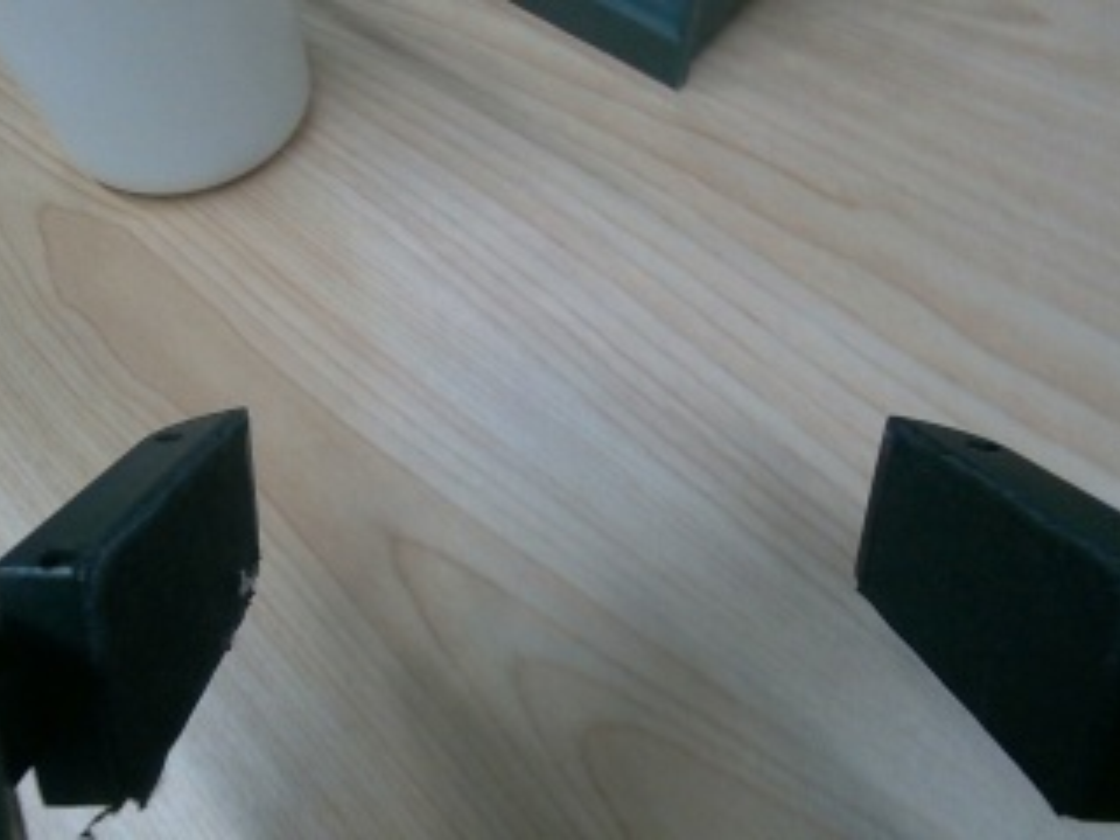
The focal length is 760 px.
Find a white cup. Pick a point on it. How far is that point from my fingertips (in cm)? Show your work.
Where the fingertips would meet: pixel (541, 478), depth ~ 11.2 cm
White cup: pixel (166, 78), depth ~ 15.7 cm
Ahead = object depth - fingertip depth = 15.7 - 11.2 = 4.5 cm
Right of the fingertips ~ -7.4 cm
Down from the fingertips ~ -8.0 cm
Total distance = sqrt(ahead**2 + right**2 + down**2) = sqrt(4.5**2 + (-7.4)**2 + (-8.0)**2) = 11.8 cm
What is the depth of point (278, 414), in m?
0.154
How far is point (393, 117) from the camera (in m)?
0.197
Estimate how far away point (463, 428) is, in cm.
15.0
